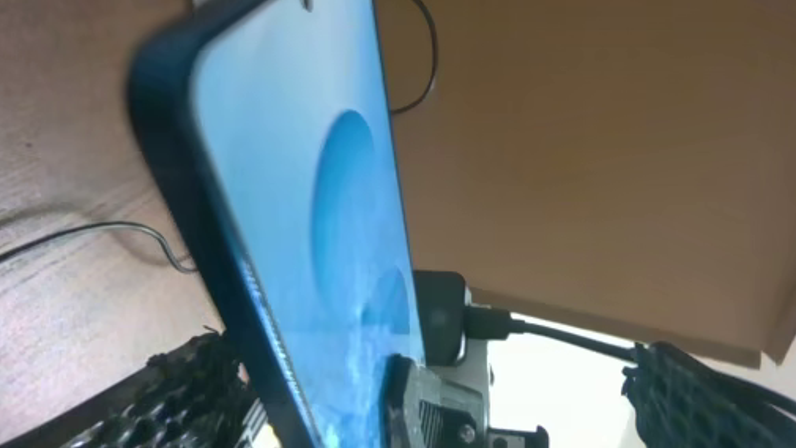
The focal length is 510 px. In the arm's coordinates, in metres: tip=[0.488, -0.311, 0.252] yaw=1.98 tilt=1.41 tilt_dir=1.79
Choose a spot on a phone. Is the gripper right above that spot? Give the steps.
Phone: pixel (260, 101)
Where the gripper would land: (338, 349)
Gap right in the picture ~ -0.003 m
Gap up in the picture ~ 0.054 m
Picture right, in the arm's axes = (cos(yaw), sin(yaw)) = (cos(1.98), sin(1.98)) = (-0.398, 0.917)
Picture up, in the arm's axes = (-sin(yaw), cos(yaw)) = (-0.917, -0.398)
Move = gap right * picture right + gap up * picture up = -0.003 * (-0.398, 0.917) + 0.054 * (-0.917, -0.398) = (-0.048, -0.024) m
New position = tip + move = (0.488, -0.311) + (-0.048, -0.024) = (0.440, -0.335) m
Length of the move = sqrt((-0.048)**2 + (-0.024)**2) = 0.054 m
Lined up (within 0.02 m)? 0.054 >= 0.02, so no
